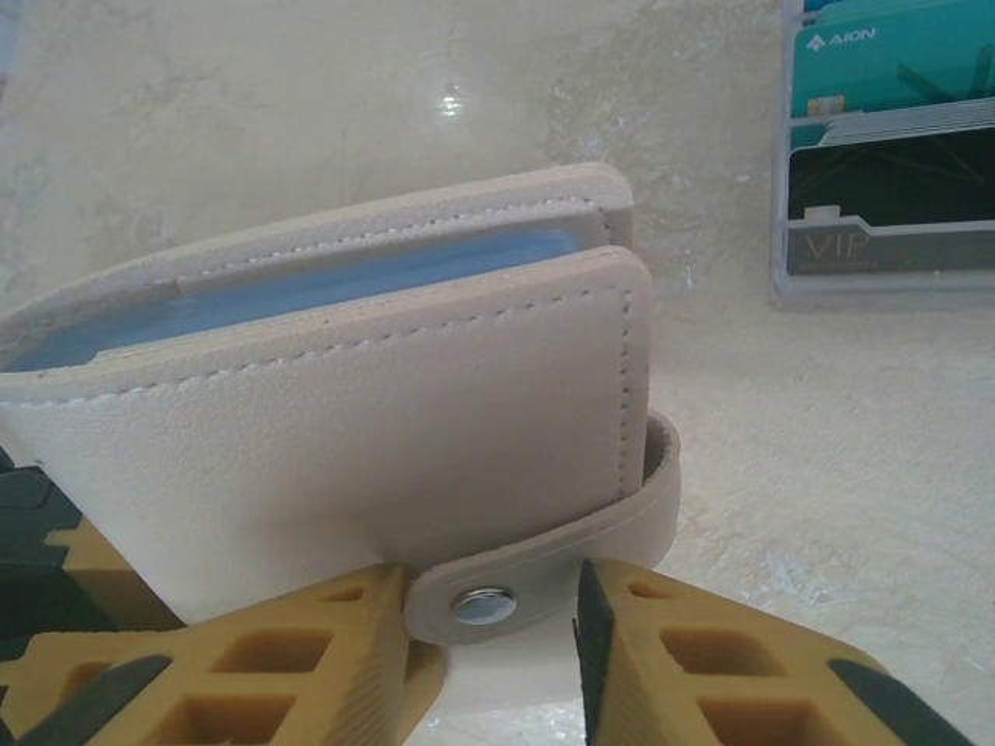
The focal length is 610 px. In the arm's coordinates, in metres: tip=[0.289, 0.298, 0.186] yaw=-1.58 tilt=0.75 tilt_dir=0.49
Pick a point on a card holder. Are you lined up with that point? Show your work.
Card holder: at (359, 421)
Spot straight below the gripper: (498, 590)
Offset right in the picture ≈ -0.003 m
Offset up in the picture ≈ 0.023 m
Picture right, in the arm's axes = (cos(yaw), sin(yaw)) = (cos(-1.58), sin(-1.58)) = (-0.009, -1.000)
Picture up, in the arm's axes = (-sin(yaw), cos(yaw)) = (1.000, -0.009)
Move = offset right * picture right + offset up * picture up = -0.003 * (-0.009, -1.000) + 0.023 * (1.000, -0.009) = (0.023, 0.003) m
New position = tip + move = (0.289, 0.298) + (0.023, 0.003) = (0.312, 0.301) m
Distance to move = sqrt(0.023^2 + 0.003^2) = 0.023 m
Lined up (within 0.02 m)? 0.023 >= 0.02, so no
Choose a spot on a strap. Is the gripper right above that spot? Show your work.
Strap: at (656, 495)
Spot straight below the gripper: (498, 590)
Offset right in the picture ≈ 0.024 m
Offset up in the picture ≈ 0.014 m
Picture right, in the arm's axes = (cos(yaw), sin(yaw)) = (cos(-1.58), sin(-1.58)) = (-0.009, -1.000)
Picture up, in the arm's axes = (-sin(yaw), cos(yaw)) = (1.000, -0.009)
Move = offset right * picture right + offset up * picture up = 0.024 * (-0.009, -1.000) + 0.014 * (1.000, -0.009) = (0.014, -0.024) m
New position = tip + move = (0.289, 0.298) + (0.014, -0.024) = (0.303, 0.274) m
Distance to move = sqrt(0.014^2 + (-0.024)^2) = 0.028 m
Lined up (within 0.02 m)? 0.028 >= 0.02, so no
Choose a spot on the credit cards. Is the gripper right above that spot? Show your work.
Credit cards: at (894, 184)
Spot straight below the gripper: (498, 590)
Offset right in the picture ≈ 0.081 m
Offset up in the picture ≈ 0.110 m
Picture right, in the arm's axes = (cos(yaw), sin(yaw)) = (cos(-1.58), sin(-1.58)) = (-0.009, -1.000)
Picture up, in the arm's axes = (-sin(yaw), cos(yaw)) = (1.000, -0.009)
Move = offset right * picture right + offset up * picture up = 0.081 * (-0.009, -1.000) + 0.110 * (1.000, -0.009) = (0.109, -0.082) m
New position = tip + move = (0.289, 0.298) + (0.109, -0.082) = (0.398, 0.216) m
Distance to move = sqrt(0.109^2 + (-0.082)^2) = 0.136 m
Lined up (within 0.02 m)? 0.136 >= 0.02, so no
